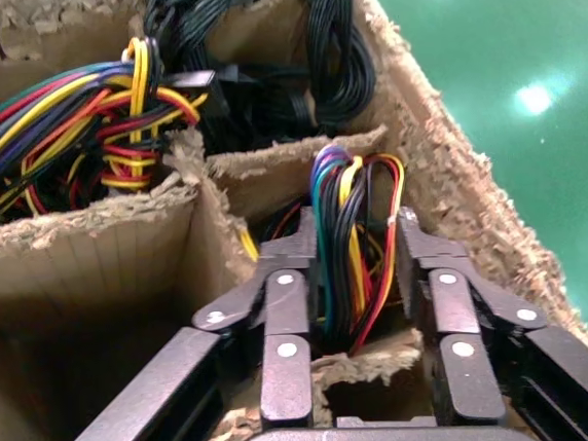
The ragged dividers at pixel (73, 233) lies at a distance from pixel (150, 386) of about 0.093 meters.
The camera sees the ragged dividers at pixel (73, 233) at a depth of 0.155 meters.
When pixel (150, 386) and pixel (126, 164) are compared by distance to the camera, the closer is pixel (150, 386).
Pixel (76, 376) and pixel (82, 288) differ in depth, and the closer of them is pixel (82, 288).
